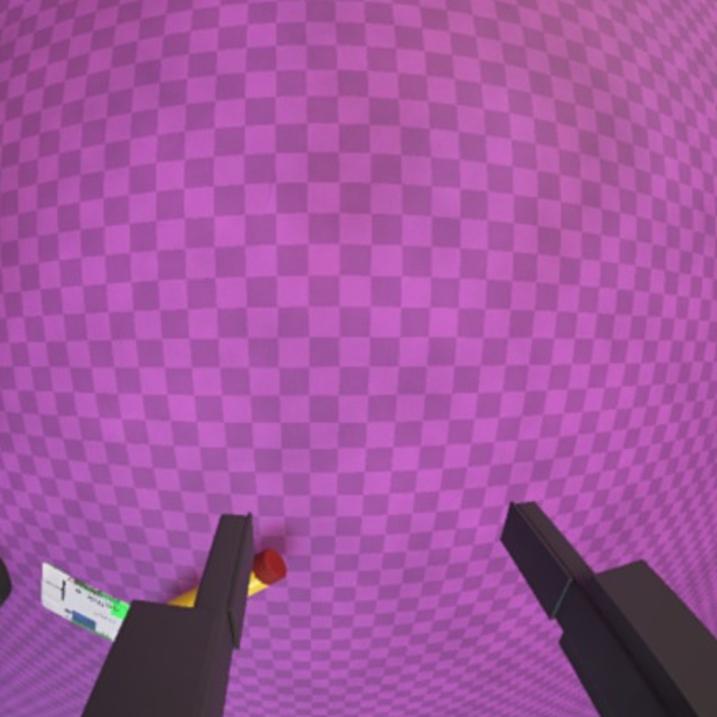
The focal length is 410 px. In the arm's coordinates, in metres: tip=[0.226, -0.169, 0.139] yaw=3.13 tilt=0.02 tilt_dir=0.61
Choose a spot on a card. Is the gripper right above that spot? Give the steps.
Card: at (81, 602)
Going straight down, the gripper lands at: (362, 436)
Gap right in the picture ≈ -0.174 m
Gap up in the picture ≈ -0.135 m
Picture right, in the arm's axes = (cos(yaw), sin(yaw)) = (cos(3.13), sin(3.13)) = (-1.000, 0.012)
Picture up, in the arm's axes = (-sin(yaw), cos(yaw)) = (-0.012, -1.000)
Move = gap right × picture right + gap up × picture up = -0.174 × (-1.000, 0.012) + (-0.135) × (-0.012, -1.000) = (0.176, 0.133) m
Target = tip + move = (0.226, -0.169) + (0.176, 0.133) = (0.402, -0.036) m
Distance to move = √(0.176² + 0.133²) = 0.221 m
Lined up (within 0.02 m)? 0.221 ≥ 0.02, so no
